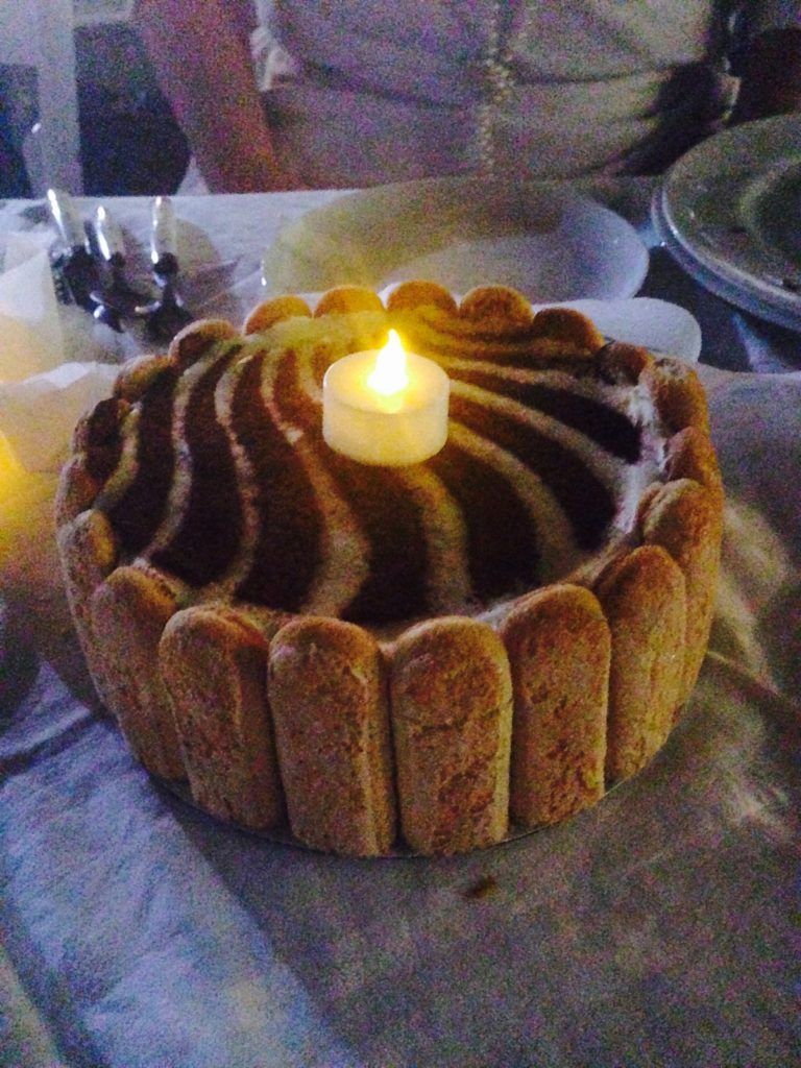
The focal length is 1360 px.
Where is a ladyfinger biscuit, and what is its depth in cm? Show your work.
Position in the image: (558, 703)
Opposite edges: (553, 822), (562, 585)
Size in the image = sqrt((562 - 553)^2 + (822 - 585)^2) = 237 px
Real size: about 7.3 cm
Distance = focal length * real size / size in the image = 1360 * 7.3 / 237 = 41.9 cm
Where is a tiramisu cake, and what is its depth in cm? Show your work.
Position in the image: (393, 571)
Opposite edges: (68, 586), (719, 549)
Size in the image = sqrt((719 - 68)^2 + (586 - 549)^2) = 652 px
Real size: about 21.2 cm
Distance = focal length * real size / size in the image = 1360 * 21.2 / 652 = 44.2 cm
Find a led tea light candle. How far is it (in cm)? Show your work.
Position in the image: (386, 406)
Opposite edges: (322, 399), (446, 412)
Size in the image = sqrt((446 - 322)^2 + (412 - 399)^2) = 125 px
Real size: about 4.2 cm
Distance = focal length * real size / size in the image = 1360 * 4.2 / 125 = 45.7 cm
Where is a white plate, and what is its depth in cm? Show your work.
Position in the image: (461, 241)
Opposite edges: (275, 241), (644, 248)
Size in the image = sqrt((644 - 275)^2 + (248 - 241)^2) = 369 px
Real size: about 18.7 cm
Distance = focal length * real size / size in the image = 1360 * 18.7 / 369 = 68.9 cm
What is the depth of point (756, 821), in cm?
44.4
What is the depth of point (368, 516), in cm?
45.2
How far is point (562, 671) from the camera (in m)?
0.413
